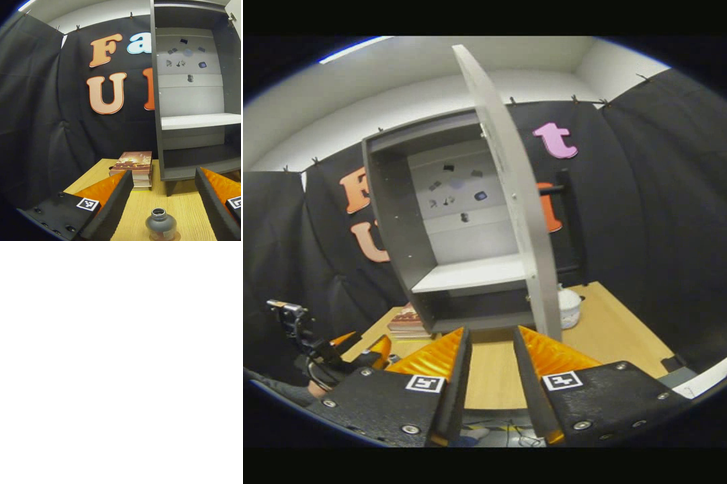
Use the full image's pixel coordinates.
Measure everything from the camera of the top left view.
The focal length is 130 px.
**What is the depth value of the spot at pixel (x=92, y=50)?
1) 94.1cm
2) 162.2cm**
1)

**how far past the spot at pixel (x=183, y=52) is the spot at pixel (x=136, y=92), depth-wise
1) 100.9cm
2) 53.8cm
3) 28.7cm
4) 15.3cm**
3)

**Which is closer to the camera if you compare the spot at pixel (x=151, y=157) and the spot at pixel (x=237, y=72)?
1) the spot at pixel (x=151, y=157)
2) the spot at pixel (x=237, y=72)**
2)

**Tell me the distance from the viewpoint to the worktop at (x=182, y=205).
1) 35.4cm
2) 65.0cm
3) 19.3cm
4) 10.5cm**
1)

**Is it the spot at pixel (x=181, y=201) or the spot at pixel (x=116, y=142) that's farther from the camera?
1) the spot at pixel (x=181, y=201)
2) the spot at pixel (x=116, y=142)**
2)

